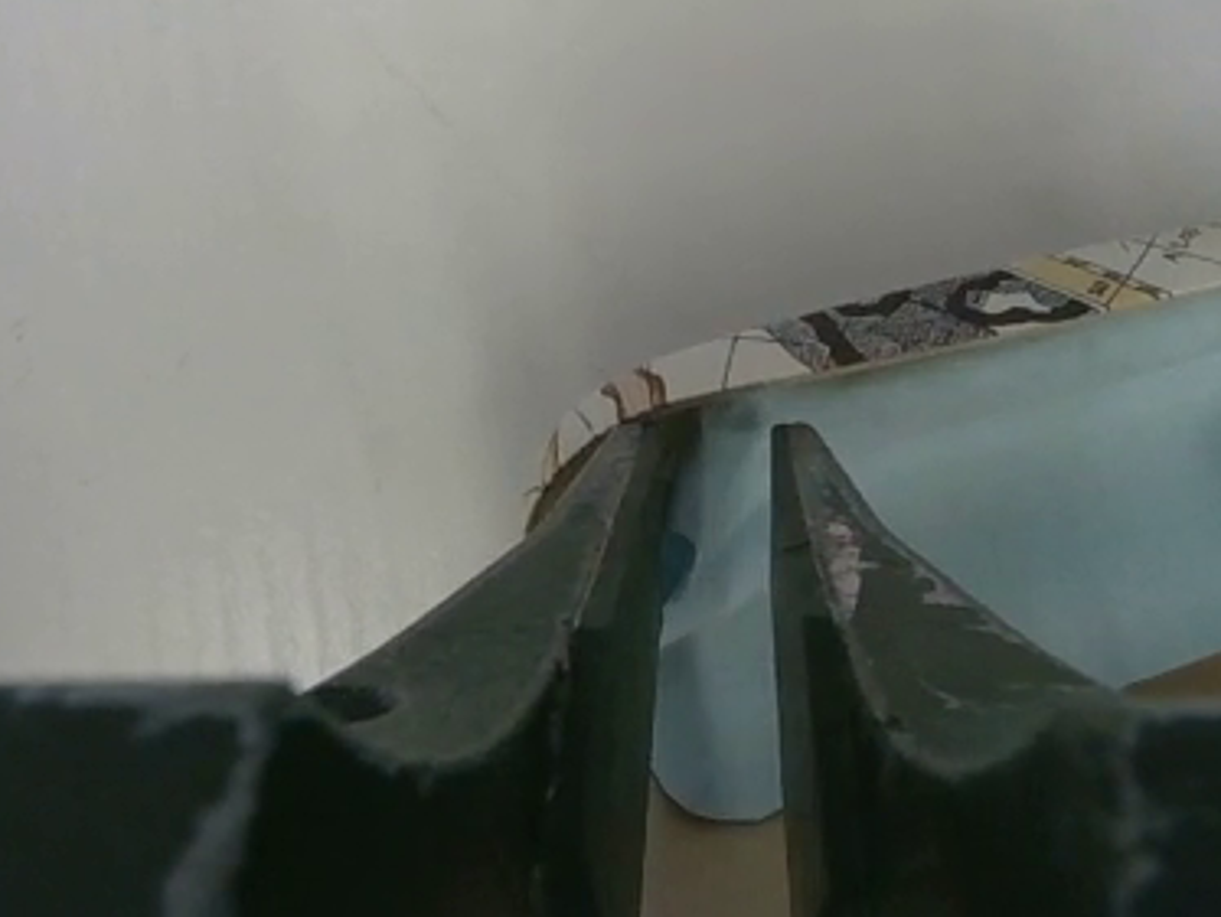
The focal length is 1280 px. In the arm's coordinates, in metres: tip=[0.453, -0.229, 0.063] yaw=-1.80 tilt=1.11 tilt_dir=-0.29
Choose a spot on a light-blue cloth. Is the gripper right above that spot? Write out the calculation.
Light-blue cloth: pixel (1163, 484)
Spot straight below the gripper: (679, 481)
Gap right in the image ≈ 0.070 m
Gap up in the image ≈ -0.002 m
Image right, in the arm's axes = (cos(yaw), sin(yaw)) = (cos(-1.80), sin(-1.80)) = (-0.227, -0.974)
Image up, in the arm's axes = (-sin(yaw), cos(yaw)) = (0.974, -0.227)
Move = gap right * image right + gap up * image up = 0.070 * (-0.227, -0.974) + (-0.002) * (0.974, -0.227) = (-0.018, -0.068) m
Target = tip + move = (0.453, -0.229) + (-0.018, -0.068) = (0.435, -0.297) m
Distance to move = sqrt((-0.018)^2 + (-0.068)^2) = 0.070 m
Lined up (within 0.02 m)? 0.070 >= 0.02, so no
